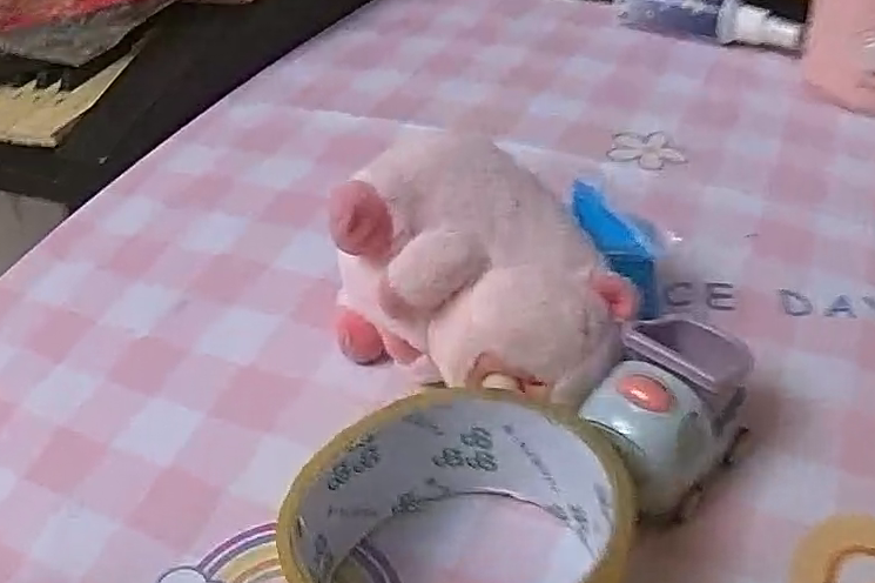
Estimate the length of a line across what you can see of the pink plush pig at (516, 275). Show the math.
Real span ≈ 9.9 cm
Endpoints: (329, 223), (636, 309)
Apparent span = √((636 − 329)² + (309 − 223)²) = 319 px
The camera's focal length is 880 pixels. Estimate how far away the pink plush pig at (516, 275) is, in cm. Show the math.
Distance from the camera = focal length × real span ÷ apparent span = 880 × 9.9 ÷ 319 = 27.3 cm
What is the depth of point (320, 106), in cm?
45.8
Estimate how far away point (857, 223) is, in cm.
38.6
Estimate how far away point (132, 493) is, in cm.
27.7
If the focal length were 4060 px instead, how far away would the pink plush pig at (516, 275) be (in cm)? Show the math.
Distance from the camera = focal length × real span ÷ apparent span = 4060 × 9.9 ÷ 319 = 126.0 cm
